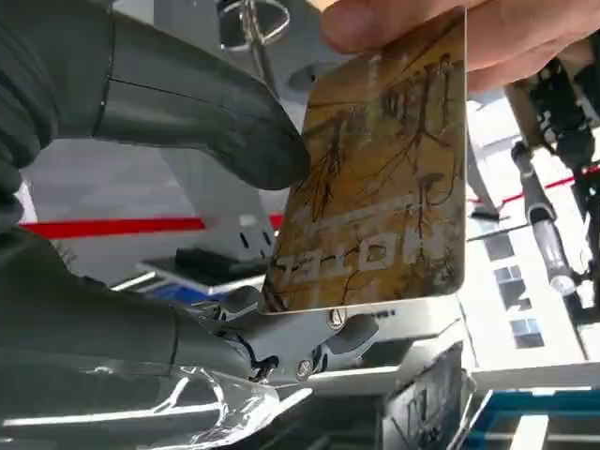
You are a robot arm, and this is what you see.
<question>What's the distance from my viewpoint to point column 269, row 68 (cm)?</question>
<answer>159.5</answer>
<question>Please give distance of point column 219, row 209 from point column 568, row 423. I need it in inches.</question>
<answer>146.4</answer>
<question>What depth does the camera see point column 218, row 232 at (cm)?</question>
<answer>119.0</answer>
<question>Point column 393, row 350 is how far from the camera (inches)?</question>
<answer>213.9</answer>
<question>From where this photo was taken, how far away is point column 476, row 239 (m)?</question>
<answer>5.737</answer>
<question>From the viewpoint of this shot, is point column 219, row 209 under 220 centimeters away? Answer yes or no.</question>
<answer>yes</answer>
